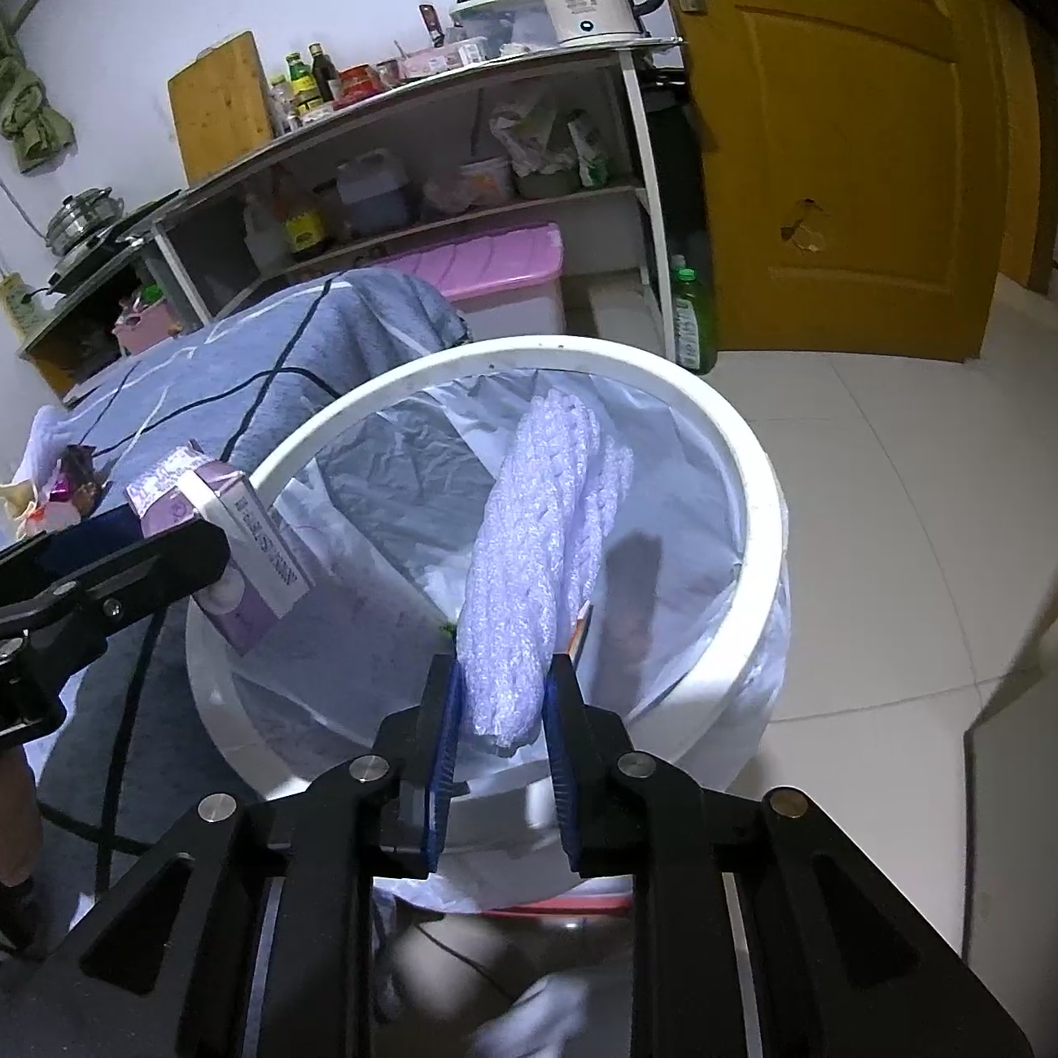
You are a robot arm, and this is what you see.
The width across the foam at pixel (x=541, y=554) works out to 3.5 centimeters.
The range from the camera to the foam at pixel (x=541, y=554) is 13.1 centimeters.
